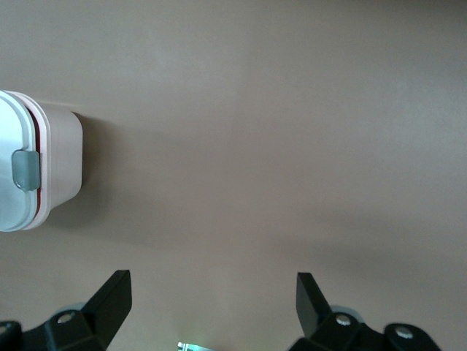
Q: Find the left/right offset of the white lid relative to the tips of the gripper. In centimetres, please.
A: left 32.1 cm
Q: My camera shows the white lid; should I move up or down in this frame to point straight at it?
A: up
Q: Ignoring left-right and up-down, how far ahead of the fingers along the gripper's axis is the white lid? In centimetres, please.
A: 27.9 cm
